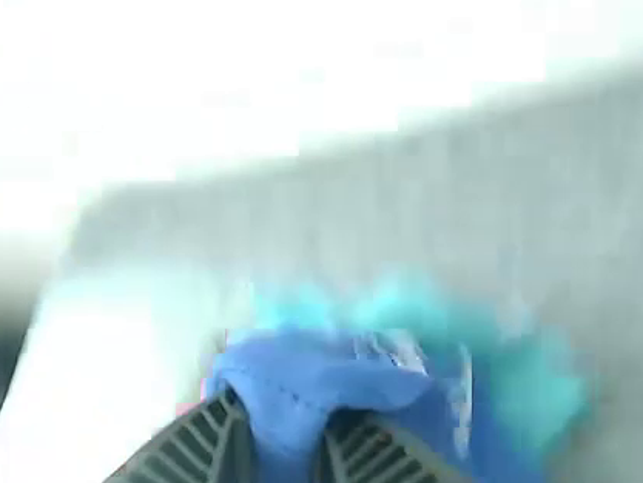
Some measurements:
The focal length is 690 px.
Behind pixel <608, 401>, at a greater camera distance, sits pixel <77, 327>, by 20 centimetres.
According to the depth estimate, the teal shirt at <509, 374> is 37 centimetres from the camera.
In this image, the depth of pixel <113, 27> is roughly 50 centimetres.
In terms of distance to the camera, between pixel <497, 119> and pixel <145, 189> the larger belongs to pixel <145, 189>.
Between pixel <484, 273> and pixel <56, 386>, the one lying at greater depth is pixel <56, 386>.
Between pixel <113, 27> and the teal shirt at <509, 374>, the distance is 36 centimetres.
